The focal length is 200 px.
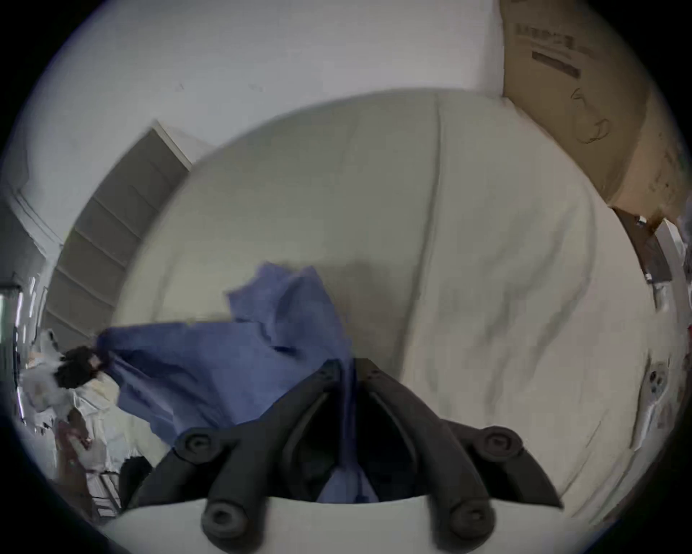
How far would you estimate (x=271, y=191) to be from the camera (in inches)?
13.72

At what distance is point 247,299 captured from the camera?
9.56 inches

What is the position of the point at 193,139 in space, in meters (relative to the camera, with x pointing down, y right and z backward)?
(-0.699, -0.773, -0.686)

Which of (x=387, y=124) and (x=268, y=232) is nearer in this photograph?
(x=268, y=232)

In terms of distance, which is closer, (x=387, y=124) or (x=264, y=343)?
(x=264, y=343)

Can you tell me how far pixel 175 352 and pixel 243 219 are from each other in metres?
0.260

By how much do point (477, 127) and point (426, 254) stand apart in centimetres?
35.1

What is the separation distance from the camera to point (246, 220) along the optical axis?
332 millimetres

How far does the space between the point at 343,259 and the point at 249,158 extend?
49.5cm

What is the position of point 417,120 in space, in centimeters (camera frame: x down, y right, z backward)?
(-34.3, 15.8, -34.4)

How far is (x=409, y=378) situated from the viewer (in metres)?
0.159

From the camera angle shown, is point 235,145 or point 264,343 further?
point 235,145

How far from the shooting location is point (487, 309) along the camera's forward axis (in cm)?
16.2

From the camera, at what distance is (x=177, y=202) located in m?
0.604

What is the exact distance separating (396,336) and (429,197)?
0.178 m

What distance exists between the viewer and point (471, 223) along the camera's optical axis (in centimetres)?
20.4

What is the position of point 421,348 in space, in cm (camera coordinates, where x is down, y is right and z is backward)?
(6.4, 6.7, -16.8)

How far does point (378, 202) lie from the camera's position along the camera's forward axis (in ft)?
0.839

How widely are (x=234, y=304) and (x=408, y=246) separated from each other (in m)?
0.232

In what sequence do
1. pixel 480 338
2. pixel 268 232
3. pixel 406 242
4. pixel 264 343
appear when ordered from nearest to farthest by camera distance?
pixel 480 338 < pixel 264 343 < pixel 406 242 < pixel 268 232

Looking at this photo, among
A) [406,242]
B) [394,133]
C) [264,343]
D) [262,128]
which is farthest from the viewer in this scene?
[262,128]

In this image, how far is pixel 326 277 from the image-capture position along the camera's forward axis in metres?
0.228

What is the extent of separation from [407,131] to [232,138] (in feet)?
2.766
